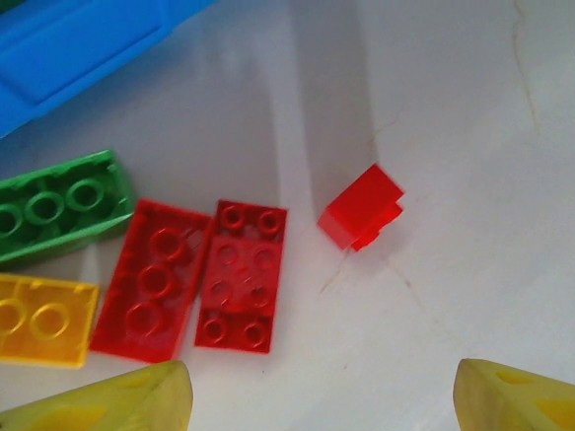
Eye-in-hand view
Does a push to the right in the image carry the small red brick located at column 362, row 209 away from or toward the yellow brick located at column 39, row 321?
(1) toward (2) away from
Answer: (2) away from
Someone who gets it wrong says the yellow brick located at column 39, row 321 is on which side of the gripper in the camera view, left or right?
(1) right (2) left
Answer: (1) right
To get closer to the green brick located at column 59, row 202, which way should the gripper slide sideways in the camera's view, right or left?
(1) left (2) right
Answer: (1) left
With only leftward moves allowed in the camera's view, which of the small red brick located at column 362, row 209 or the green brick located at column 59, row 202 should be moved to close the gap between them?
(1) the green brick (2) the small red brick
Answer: (2) the small red brick
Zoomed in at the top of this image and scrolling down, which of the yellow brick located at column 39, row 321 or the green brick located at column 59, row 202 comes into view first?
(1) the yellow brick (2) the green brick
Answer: (2) the green brick
